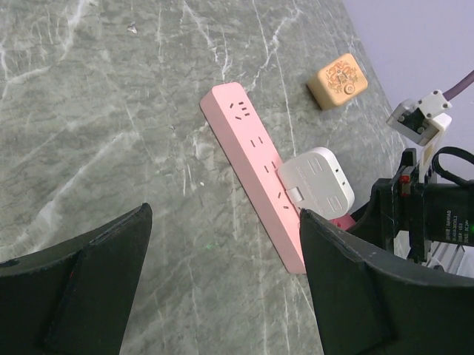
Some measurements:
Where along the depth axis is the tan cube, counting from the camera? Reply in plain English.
The tan cube sits 39.1 centimeters from the camera.
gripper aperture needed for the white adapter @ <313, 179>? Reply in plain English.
In reality, the white adapter @ <313, 179> is 5.5 centimeters wide.
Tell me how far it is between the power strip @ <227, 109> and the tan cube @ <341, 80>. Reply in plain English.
As the crow flies, the power strip @ <227, 109> to the tan cube @ <341, 80> is 20.2 centimeters.
